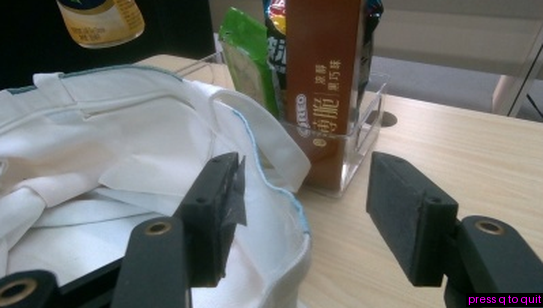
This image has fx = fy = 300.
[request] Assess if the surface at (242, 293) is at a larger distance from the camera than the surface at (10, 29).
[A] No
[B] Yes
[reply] [A] No
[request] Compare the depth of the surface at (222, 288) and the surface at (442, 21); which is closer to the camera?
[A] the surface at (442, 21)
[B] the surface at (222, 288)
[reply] [B] the surface at (222, 288)
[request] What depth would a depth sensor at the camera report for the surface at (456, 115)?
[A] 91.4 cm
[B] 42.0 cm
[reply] [B] 42.0 cm
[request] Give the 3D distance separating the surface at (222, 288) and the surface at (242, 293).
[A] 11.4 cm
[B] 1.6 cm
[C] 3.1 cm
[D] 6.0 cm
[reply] [B] 1.6 cm
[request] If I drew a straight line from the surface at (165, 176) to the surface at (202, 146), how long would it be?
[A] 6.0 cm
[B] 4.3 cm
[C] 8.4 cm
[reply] [C] 8.4 cm
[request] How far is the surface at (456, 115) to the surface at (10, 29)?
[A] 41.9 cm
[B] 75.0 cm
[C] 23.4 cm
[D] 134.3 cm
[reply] [D] 134.3 cm
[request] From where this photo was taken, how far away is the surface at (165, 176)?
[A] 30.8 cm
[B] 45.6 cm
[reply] [A] 30.8 cm
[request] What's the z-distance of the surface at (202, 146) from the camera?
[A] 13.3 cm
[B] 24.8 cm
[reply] [B] 24.8 cm
